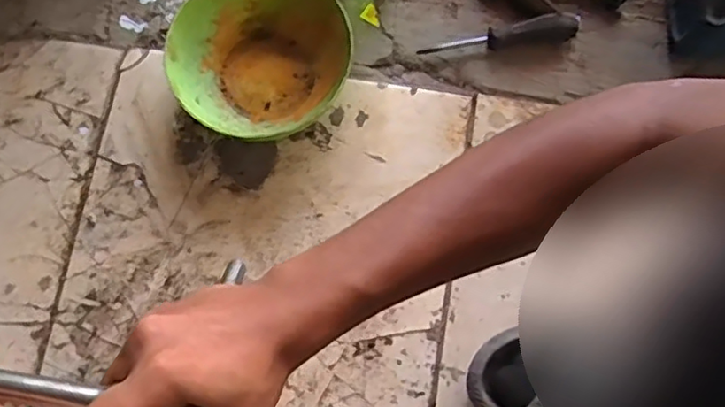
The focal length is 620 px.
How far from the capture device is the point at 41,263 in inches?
25.69

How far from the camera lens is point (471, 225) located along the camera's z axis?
14.30 inches

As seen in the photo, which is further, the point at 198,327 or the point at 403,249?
the point at 403,249

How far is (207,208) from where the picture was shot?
26.29 inches

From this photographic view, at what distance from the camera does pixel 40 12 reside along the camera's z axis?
71.9cm

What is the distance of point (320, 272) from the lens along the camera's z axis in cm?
35.4

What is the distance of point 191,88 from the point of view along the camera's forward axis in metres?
0.659

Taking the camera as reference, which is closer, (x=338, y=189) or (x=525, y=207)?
(x=525, y=207)

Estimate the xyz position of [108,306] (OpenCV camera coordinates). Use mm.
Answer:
(-273, 111, 644)

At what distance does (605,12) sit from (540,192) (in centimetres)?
42.1

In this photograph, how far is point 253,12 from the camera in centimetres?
70.0

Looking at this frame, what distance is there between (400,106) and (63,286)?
0.420 m

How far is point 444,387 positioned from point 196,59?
44.1 centimetres

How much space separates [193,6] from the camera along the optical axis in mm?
664

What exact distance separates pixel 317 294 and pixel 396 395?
12.43 inches

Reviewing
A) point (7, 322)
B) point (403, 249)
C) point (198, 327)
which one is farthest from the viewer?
point (7, 322)

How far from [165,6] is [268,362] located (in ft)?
1.776

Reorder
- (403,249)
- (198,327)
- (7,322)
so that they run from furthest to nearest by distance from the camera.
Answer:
(7,322) → (403,249) → (198,327)

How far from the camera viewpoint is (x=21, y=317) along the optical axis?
0.641 metres

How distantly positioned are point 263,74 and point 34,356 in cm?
39.6

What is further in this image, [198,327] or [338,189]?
[338,189]

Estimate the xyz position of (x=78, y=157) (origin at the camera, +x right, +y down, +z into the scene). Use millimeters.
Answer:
(-323, -52, 677)

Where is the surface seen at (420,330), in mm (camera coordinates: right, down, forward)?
(58, 129, 635)
